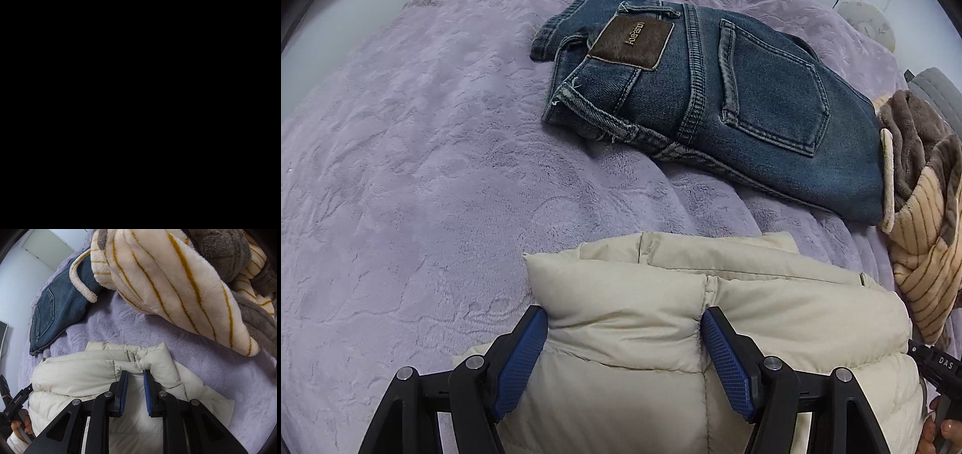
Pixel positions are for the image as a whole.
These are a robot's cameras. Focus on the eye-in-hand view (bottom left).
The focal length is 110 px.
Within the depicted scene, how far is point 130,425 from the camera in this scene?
8.3 cm

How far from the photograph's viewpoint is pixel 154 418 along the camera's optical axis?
0.084 meters

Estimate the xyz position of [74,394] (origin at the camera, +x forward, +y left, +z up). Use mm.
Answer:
(112, 79, -61)

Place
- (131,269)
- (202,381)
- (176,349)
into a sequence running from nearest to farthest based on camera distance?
(131,269), (202,381), (176,349)

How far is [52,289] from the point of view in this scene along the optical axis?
7.34 inches

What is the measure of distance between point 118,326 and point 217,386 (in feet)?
0.500

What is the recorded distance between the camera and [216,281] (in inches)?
1.36

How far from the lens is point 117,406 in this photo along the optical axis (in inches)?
2.60

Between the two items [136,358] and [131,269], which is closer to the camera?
[131,269]

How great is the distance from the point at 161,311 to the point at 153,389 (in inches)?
2.49

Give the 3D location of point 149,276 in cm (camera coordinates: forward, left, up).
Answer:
(6.1, -0.9, 4.8)

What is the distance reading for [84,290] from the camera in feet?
0.483

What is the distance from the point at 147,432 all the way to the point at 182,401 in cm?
4.6

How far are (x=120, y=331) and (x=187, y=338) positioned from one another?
0.296 feet

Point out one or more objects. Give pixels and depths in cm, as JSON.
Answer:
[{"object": "jacket", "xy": [77, 367], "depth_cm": 11.9}]

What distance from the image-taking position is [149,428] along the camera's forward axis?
0.257 ft

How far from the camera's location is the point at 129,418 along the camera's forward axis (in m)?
0.088

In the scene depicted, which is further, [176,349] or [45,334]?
[45,334]
